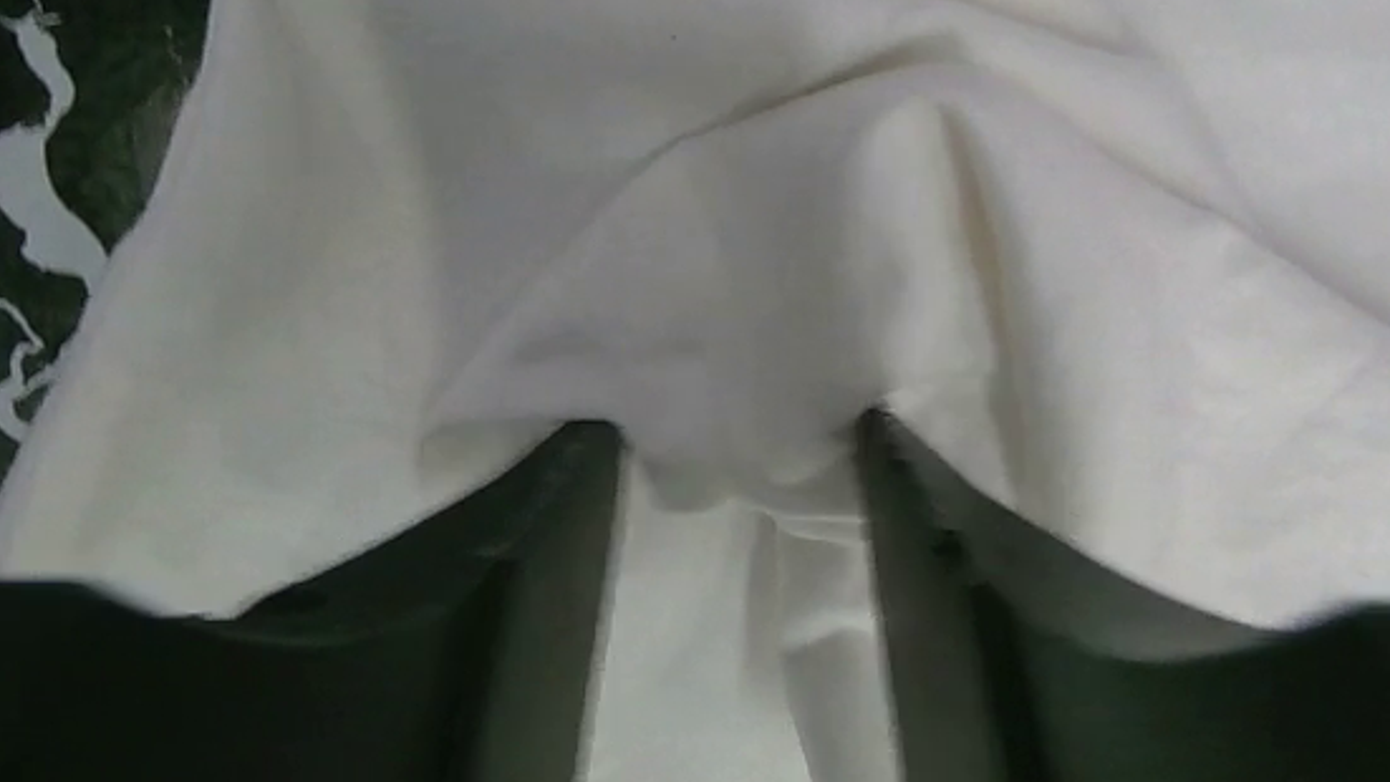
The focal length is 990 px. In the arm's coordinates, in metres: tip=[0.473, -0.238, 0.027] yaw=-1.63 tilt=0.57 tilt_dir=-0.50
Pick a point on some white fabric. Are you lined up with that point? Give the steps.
White fabric: pixel (1045, 71)
Spot straight below the gripper: (737, 432)
Error right in the picture ≈ 0.049 m
Error up in the picture ≈ 0.052 m
Picture right, in the arm's axes = (cos(yaw), sin(yaw)) = (cos(-1.63), sin(-1.63)) = (-0.059, -0.998)
Picture up, in the arm's axes = (-sin(yaw), cos(yaw)) = (0.998, -0.059)
Move = error right × picture right + error up × picture up = 0.049 × (-0.059, -0.998) + 0.052 × (0.998, -0.059) = (0.049, -0.052) m
New position = tip + move = (0.473, -0.238) + (0.049, -0.052) = (0.522, -0.290) m
Distance to move = √(0.049² + (-0.052)²) = 0.071 m
Lined up (within 0.02 m)? 0.071 ≥ 0.02, so no
